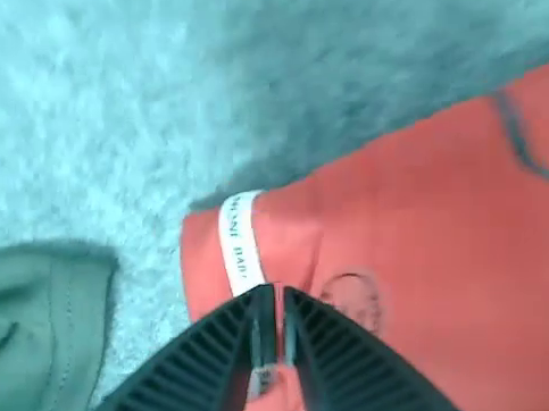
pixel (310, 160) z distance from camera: 0.176 m
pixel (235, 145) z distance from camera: 0.175 m
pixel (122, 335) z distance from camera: 0.202 m
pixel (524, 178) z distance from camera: 0.155 m
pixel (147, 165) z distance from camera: 0.180 m
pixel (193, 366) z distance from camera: 0.101 m
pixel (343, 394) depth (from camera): 0.092 m
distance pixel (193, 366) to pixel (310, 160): 0.093 m
